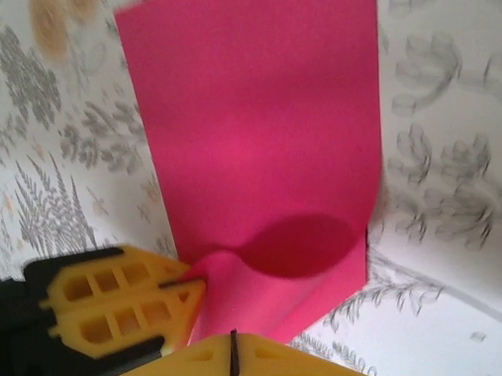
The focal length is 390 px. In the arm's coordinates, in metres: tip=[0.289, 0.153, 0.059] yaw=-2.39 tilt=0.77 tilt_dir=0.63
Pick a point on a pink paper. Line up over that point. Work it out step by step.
Pink paper: at (251, 60)
Where the gripper would land: (322, 283)
Error right in the image ≈ -0.032 m
Error up in the image ≈ 0.065 m
Image right, in the arm's axes = (cos(yaw), sin(yaw)) = (cos(-2.39), sin(-2.39)) = (-0.731, -0.683)
Image up, in the arm's axes = (-sin(yaw), cos(yaw)) = (0.683, -0.731)
Move = error right × image right + error up × image up = -0.032 × (-0.731, -0.683) + 0.065 × (0.683, -0.731) = (0.068, -0.026) m
Goal = tip + move = (0.289, 0.153) + (0.068, -0.026) = (0.357, 0.127) m
Length of the move = √(0.068² + (-0.026)²) = 0.073 m
Lined up already (within 0.02 m)? 0.073 ≥ 0.02, so no
